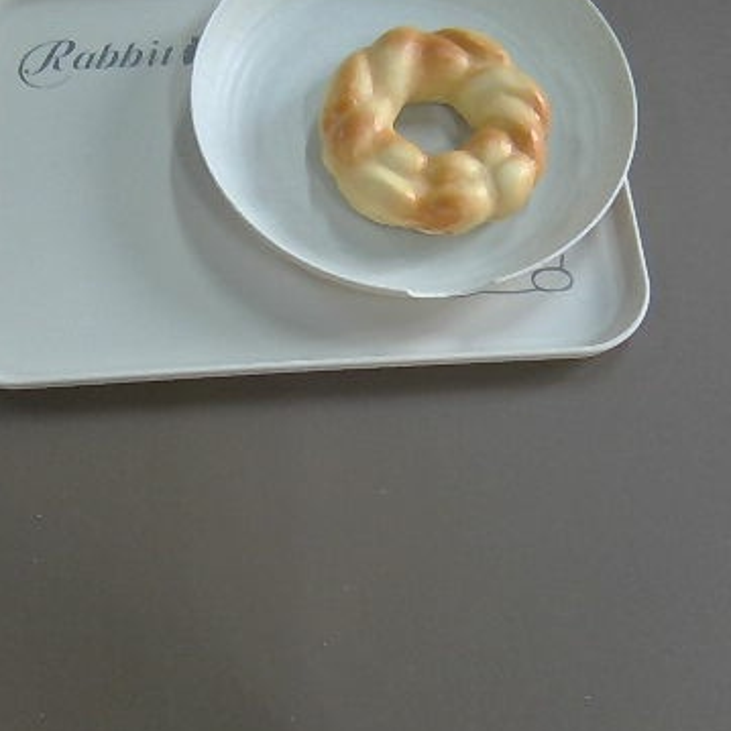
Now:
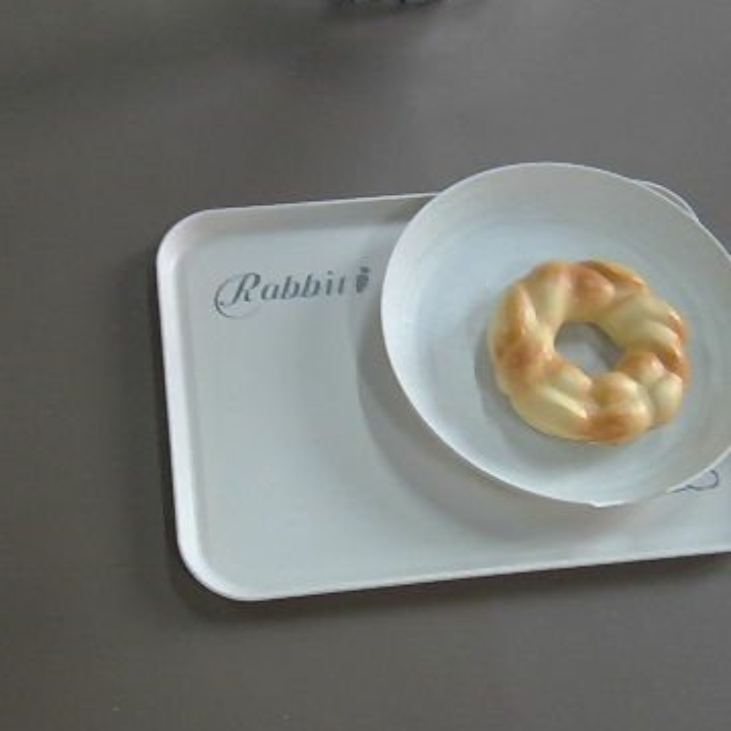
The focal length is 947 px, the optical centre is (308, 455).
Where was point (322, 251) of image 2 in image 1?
[148, 18]
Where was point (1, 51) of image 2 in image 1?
out of view
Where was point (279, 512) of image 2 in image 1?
[61, 296]
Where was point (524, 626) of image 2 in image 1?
[325, 431]
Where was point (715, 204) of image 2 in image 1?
out of view
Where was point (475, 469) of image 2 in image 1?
[287, 256]
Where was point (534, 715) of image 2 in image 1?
[323, 527]
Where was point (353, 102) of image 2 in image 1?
out of view
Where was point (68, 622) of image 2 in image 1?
out of view
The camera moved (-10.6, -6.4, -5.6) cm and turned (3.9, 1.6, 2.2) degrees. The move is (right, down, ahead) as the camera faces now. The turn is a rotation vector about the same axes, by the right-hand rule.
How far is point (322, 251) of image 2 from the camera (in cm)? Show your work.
In image 1: (148, 18)
Lens distortion: small
With the camera's turn undone = (148, 18) rotated by (-3.9, -1.6, -2.2) degrees = (110, 99)
Disparity in x = 110 - 322 = -212 px
Pixels from centre = 110 - 308 = -198 px
Depth = (focal length * move right - pixels from centre * move ahead) / disparity = (947 * (-10.6) - (-198) * (-5.6)) / (-212) = (-10038.2 - 1108.8) / (-212) = -11147 / (-212) = 52.6 cm
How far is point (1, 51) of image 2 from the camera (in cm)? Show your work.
In image 1: out of view, so can't triangulate
Depth: about 58.3 cm
